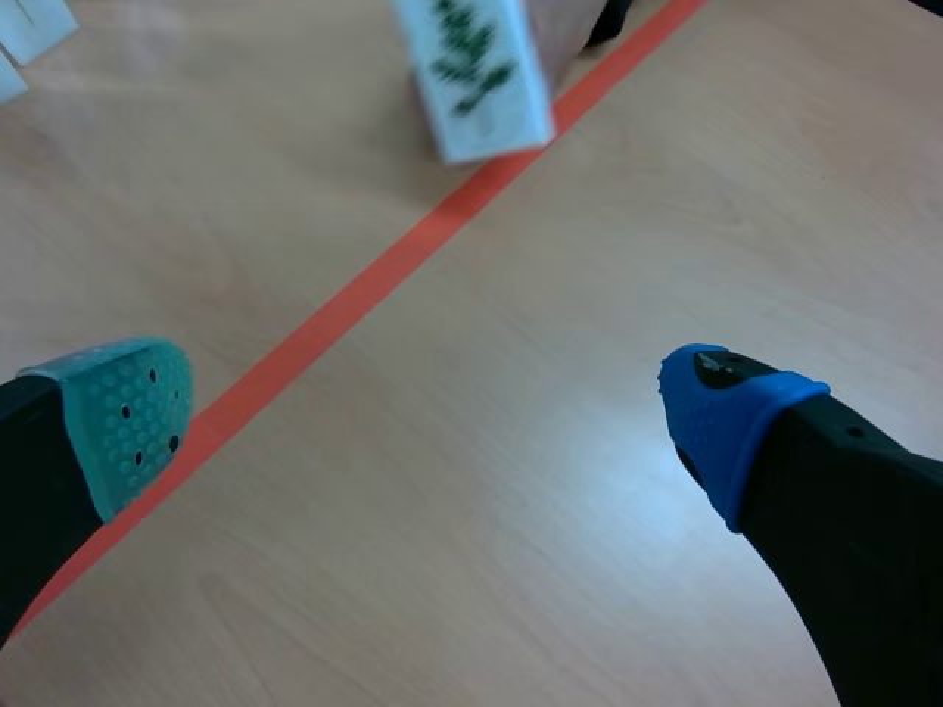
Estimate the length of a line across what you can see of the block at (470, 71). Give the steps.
Physical size ≈ 6.2 cm
Endpoints: (419, 86), (537, 52)
Size in pixels = √((537 - 419)² + (86 - 52)²) = 123 px
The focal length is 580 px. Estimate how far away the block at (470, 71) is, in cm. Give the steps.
Depth = focal length × physical size / size in pixels = 580 × 6.2 / 123 = 29.2 cm
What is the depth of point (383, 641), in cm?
24.4
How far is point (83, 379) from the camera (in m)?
0.082
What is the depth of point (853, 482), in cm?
7.1
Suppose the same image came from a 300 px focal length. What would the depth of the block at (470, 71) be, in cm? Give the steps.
Depth = focal length × physical size / size in pixels = 300 × 6.2 / 123 = 15.1 cm
